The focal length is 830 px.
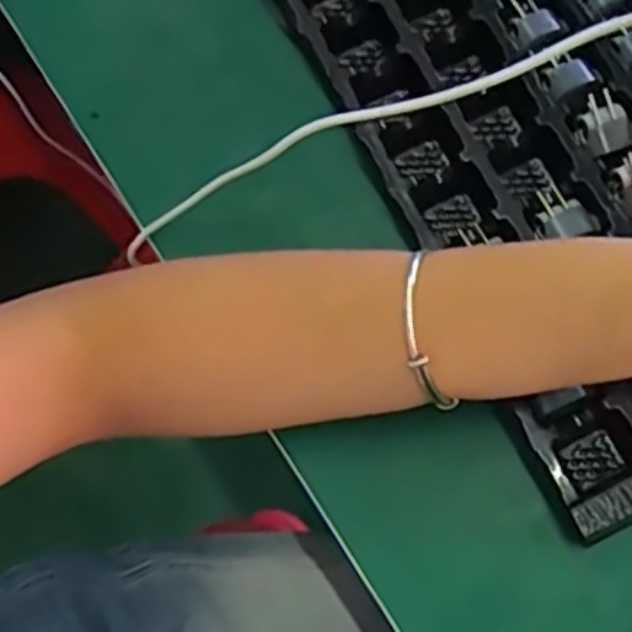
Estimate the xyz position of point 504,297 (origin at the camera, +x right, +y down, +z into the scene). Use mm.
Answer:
(68, -7, 289)

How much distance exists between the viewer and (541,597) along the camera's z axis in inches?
13.21

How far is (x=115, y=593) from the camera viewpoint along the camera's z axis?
48.2cm

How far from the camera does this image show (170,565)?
19.82 inches

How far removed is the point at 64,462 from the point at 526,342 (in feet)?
2.555

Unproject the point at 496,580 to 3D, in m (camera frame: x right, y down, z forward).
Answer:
(0.077, 0.111, 0.339)

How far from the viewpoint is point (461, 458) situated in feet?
1.170

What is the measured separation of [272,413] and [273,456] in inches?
26.59

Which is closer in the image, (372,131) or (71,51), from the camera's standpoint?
(372,131)

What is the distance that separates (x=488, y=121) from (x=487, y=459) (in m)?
0.166

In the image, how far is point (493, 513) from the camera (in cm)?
34.8

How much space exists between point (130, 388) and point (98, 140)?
6.67 inches

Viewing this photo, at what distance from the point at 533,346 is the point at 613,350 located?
29 mm

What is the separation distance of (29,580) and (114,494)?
0.475m

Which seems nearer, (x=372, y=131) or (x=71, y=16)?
(x=372, y=131)

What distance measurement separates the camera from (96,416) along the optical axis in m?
0.323

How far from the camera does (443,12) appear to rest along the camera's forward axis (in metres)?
0.426

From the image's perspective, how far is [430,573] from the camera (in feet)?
1.126

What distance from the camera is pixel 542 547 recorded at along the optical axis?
343 millimetres

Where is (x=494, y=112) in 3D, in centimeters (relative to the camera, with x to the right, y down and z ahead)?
(8.9, -10.0, 40.1)
